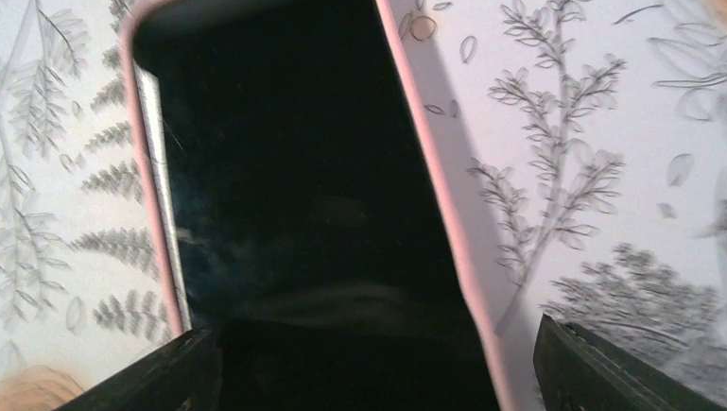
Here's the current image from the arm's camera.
depth from camera for the surface at column 414, row 73
4.5 inches
depth from camera for the surface at column 725, row 149
3.9 inches
depth from camera for the surface at column 676, row 269
3.8 inches
depth from camera for the surface at column 79, row 351
4.6 inches
depth from camera for the surface at column 120, row 139
4.9 inches
depth from camera for the surface at column 712, row 201
3.8 inches
Along the viewing direction, how far away is the surface at column 666, row 210?
3.9 inches
